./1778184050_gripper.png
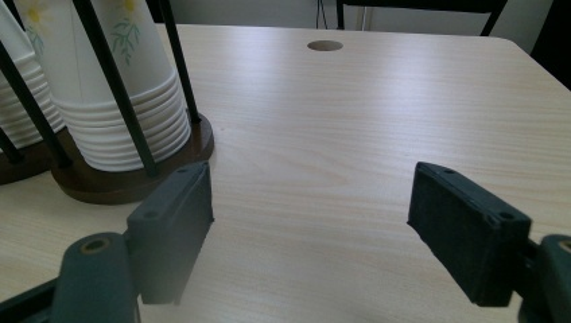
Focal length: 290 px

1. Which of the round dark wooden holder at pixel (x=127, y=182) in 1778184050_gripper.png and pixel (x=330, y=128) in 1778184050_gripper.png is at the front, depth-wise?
round dark wooden holder at pixel (x=127, y=182) in 1778184050_gripper.png
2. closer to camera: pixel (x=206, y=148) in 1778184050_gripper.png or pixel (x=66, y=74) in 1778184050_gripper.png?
pixel (x=66, y=74) in 1778184050_gripper.png
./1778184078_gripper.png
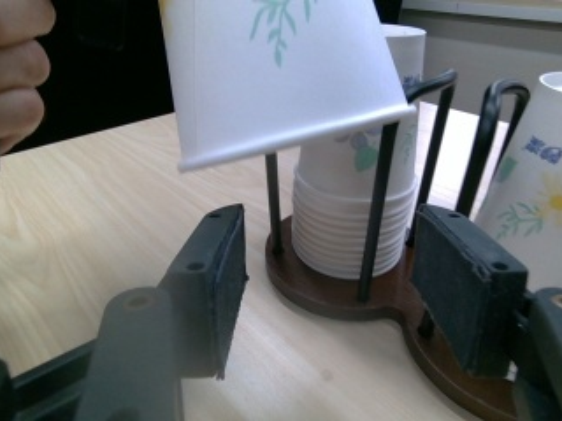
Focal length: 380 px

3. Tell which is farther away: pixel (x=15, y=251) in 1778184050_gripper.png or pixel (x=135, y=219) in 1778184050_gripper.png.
pixel (x=15, y=251) in 1778184050_gripper.png
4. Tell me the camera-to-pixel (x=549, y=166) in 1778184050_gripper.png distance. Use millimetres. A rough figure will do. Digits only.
193
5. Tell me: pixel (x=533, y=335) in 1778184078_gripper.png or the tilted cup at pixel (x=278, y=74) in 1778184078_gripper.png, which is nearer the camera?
pixel (x=533, y=335) in 1778184078_gripper.png
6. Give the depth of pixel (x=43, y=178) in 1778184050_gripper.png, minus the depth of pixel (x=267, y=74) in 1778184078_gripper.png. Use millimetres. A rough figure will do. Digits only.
105
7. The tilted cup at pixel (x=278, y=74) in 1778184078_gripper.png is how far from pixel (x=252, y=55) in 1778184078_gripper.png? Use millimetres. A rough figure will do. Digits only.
8
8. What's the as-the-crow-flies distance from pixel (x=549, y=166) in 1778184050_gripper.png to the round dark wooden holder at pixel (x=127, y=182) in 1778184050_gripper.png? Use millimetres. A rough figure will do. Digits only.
271
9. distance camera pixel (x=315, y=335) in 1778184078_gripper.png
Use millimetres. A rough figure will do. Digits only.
209
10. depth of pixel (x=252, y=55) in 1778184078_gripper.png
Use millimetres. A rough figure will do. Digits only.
94
